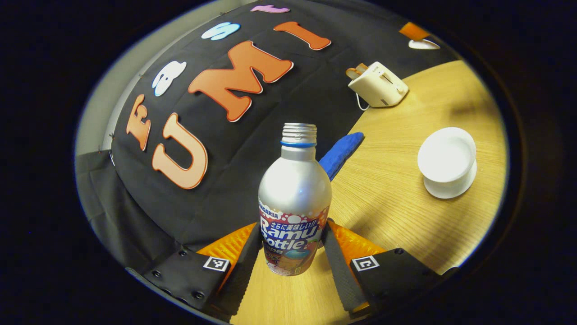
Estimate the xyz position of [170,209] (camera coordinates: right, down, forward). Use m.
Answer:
(-0.546, 0.229, 0.464)

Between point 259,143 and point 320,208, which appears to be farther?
point 259,143

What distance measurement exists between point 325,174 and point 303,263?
104 mm

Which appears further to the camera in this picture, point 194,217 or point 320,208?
point 194,217

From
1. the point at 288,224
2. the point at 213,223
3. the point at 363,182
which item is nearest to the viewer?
the point at 288,224

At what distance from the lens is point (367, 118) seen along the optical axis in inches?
19.51

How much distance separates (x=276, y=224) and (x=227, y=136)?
463mm

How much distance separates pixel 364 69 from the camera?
1.192 feet

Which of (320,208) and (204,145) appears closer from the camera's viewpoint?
(320,208)

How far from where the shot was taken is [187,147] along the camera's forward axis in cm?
44.5

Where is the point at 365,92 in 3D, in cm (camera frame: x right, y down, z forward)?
(28.4, -30.5, 41.4)

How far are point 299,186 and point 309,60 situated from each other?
2.100ft

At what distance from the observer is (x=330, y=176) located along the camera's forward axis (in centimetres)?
40.8

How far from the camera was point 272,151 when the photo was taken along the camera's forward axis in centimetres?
52.0

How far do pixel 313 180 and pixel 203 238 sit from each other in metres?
0.704

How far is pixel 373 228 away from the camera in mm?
168

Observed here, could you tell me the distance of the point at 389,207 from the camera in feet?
0.557

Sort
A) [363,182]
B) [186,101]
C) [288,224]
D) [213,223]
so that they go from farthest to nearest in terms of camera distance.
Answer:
[213,223], [186,101], [363,182], [288,224]

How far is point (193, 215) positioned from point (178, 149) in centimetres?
32.1

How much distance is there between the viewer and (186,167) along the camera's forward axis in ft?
1.504

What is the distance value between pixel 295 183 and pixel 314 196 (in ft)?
0.051

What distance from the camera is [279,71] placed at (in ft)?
1.485

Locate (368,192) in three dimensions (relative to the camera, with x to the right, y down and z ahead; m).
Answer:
(0.150, 0.060, 0.240)
